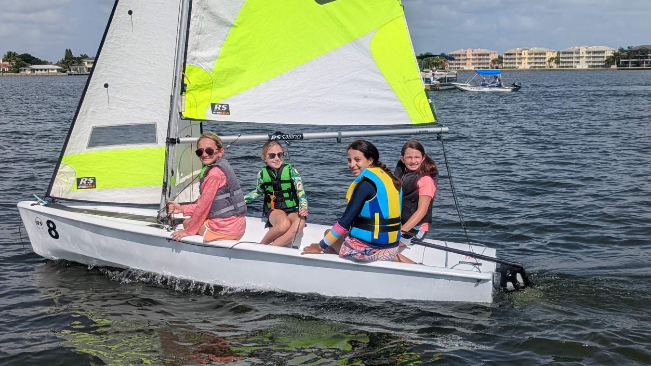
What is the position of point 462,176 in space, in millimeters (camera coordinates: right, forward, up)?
(2884, 13155, 127)

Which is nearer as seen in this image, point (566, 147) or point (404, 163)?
point (404, 163)

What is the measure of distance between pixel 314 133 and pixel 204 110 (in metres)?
1.11

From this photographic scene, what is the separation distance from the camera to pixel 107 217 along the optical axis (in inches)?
259

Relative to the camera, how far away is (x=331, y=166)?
47.3 feet

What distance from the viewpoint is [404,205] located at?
626 centimetres

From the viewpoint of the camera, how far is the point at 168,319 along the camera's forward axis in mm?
5789

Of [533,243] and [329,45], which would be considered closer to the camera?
[329,45]

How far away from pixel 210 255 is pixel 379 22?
2813mm

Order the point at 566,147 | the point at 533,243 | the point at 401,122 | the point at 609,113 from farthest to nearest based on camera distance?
the point at 609,113, the point at 566,147, the point at 533,243, the point at 401,122

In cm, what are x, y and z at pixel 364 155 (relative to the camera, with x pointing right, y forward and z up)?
(33, 527, 23)

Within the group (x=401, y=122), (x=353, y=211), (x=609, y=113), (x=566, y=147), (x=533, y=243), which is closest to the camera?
(x=353, y=211)

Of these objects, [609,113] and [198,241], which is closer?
[198,241]

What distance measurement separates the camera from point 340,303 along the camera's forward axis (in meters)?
5.91

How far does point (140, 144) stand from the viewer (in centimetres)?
684

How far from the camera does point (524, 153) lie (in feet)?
53.0

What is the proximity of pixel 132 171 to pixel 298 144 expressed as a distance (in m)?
12.4

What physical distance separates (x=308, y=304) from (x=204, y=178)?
5.12 ft

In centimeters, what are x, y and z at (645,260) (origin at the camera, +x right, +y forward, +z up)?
(372, 726, -90)

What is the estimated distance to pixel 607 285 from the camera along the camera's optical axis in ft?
21.1

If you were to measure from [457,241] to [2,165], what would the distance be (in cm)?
1051

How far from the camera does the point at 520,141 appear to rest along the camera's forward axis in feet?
61.1

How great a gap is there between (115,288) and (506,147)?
13.4m
